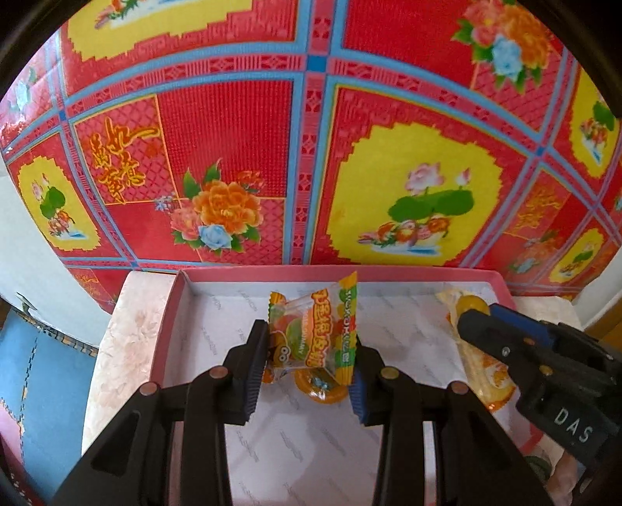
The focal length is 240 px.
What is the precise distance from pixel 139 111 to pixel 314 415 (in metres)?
0.196

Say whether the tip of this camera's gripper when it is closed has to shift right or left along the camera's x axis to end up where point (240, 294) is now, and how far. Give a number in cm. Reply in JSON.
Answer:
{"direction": "left", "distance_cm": 4.5}

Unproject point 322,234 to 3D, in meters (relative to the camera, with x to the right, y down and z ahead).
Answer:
(0.013, -0.019, 0.151)

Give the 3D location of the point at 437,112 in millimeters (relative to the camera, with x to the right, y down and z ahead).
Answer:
(65, -73, 82)

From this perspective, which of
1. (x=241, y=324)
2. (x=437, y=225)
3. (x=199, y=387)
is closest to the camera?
(x=199, y=387)

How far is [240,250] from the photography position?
6.41 inches

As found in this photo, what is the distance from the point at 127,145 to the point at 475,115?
0.184 metres

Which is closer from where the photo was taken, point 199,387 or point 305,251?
point 199,387

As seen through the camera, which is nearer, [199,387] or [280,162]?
[199,387]

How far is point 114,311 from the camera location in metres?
0.155

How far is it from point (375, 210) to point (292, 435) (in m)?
0.145

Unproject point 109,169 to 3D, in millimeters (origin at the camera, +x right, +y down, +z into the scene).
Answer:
(-116, -58, 100)

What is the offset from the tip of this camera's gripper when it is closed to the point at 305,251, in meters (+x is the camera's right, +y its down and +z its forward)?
(0.003, -0.044, 0.032)

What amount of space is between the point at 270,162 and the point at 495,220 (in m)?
0.161

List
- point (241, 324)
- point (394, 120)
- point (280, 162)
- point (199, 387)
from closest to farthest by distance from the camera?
point (199, 387) → point (394, 120) → point (280, 162) → point (241, 324)

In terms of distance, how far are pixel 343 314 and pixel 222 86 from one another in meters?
0.112

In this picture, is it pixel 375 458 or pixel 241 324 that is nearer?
pixel 375 458

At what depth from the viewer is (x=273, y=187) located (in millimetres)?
123

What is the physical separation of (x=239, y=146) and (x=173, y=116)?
1.49 inches

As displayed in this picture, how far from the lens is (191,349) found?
14.5cm

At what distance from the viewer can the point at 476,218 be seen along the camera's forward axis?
131 millimetres

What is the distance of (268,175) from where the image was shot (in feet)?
0.384

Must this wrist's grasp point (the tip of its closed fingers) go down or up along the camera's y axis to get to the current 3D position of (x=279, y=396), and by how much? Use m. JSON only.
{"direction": "down", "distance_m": 0.047}

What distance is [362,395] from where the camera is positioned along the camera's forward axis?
71 millimetres

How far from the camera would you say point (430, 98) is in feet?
0.254

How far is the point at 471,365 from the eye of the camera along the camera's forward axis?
0.449ft

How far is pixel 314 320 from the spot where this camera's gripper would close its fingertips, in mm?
31
